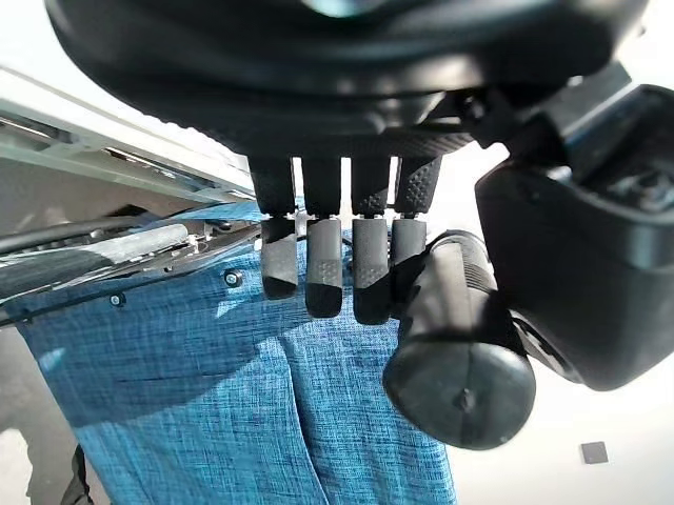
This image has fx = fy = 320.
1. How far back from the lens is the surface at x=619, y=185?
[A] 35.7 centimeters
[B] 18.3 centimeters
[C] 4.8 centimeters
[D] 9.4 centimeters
C
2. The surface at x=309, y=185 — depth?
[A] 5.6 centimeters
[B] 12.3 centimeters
B
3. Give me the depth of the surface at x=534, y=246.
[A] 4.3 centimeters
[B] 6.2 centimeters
B
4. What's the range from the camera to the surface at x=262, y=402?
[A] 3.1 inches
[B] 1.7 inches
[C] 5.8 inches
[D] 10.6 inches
D
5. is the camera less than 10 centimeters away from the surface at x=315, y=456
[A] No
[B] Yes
A
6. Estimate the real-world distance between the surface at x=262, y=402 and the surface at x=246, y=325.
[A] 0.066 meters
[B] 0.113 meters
A
